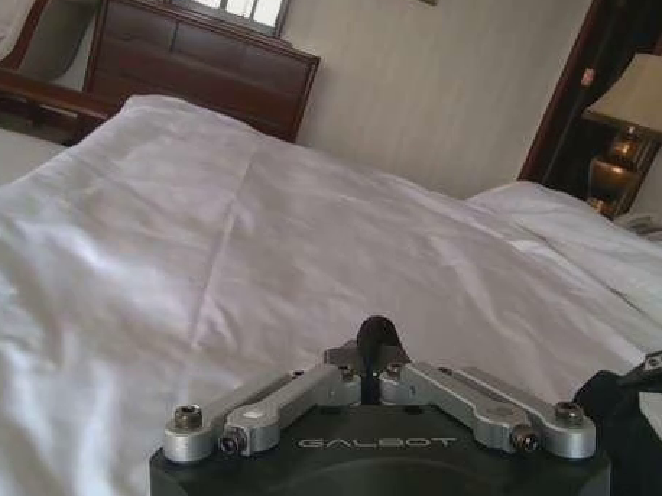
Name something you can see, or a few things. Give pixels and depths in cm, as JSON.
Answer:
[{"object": "shirt", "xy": [638, 451], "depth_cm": 37.2}]

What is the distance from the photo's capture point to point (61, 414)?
1.205ft

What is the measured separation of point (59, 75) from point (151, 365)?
315.2cm

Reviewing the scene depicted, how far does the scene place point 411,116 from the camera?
363.1cm

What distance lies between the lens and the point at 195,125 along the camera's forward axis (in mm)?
1393

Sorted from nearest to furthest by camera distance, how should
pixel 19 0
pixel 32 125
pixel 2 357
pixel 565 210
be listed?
pixel 2 357, pixel 565 210, pixel 19 0, pixel 32 125

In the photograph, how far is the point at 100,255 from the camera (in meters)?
0.587

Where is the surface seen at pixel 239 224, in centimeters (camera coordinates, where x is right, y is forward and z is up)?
(-12.9, 80.0, 3.3)

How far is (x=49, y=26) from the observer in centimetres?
266.1

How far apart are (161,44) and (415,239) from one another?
7.656 ft

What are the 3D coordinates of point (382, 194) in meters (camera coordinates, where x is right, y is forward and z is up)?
(0.122, 1.359, 0.128)

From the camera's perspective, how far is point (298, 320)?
0.600 metres

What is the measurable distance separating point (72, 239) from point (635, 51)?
3.649m

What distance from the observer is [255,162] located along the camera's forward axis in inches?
46.70

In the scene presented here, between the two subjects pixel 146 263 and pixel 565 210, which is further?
pixel 565 210

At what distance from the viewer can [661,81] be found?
7.630ft

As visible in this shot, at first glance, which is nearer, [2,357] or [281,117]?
[2,357]

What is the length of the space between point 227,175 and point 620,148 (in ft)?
6.920
